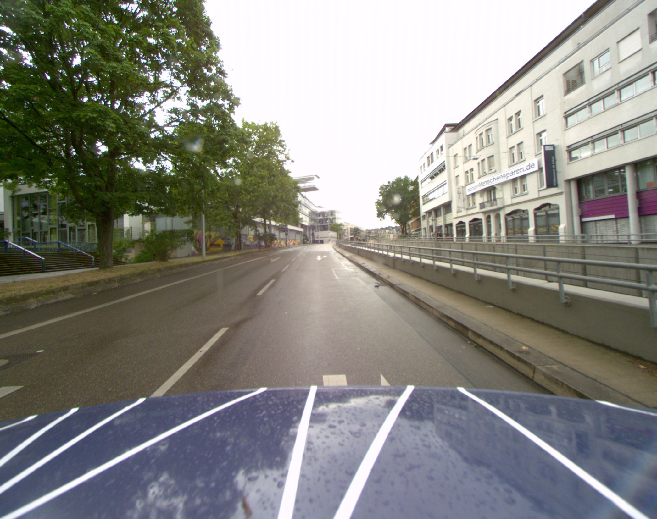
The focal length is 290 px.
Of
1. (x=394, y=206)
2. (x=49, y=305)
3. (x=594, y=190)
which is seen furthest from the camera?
(x=394, y=206)

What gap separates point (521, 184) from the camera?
31791 mm

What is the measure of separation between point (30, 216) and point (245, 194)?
33.8 m

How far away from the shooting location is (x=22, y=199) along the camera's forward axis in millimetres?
32923

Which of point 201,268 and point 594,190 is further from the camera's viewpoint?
point 594,190

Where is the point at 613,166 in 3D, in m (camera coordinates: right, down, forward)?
(21.32, -7.07, 22.30)

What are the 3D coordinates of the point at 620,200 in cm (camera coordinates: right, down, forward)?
(2224, -458, 2289)

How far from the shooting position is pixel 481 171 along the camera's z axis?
3807cm

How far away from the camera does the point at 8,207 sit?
1294 inches

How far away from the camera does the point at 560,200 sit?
88.9 ft

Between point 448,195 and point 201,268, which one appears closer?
point 201,268

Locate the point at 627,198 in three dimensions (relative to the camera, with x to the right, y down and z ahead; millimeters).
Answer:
(22164, -4585, 22248)

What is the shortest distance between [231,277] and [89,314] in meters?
6.44

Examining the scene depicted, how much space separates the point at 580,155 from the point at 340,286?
2730cm

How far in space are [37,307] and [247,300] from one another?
5565 millimetres

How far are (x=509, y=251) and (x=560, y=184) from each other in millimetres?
15689

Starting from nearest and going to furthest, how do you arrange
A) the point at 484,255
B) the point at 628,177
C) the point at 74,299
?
the point at 74,299
the point at 484,255
the point at 628,177

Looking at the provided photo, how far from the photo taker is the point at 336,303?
24.4ft

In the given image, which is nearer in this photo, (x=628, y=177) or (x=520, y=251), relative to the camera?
(x=520, y=251)

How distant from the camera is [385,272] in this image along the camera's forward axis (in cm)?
1183

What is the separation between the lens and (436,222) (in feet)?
188

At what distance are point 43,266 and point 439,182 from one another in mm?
52351

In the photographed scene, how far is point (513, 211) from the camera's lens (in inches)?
1318
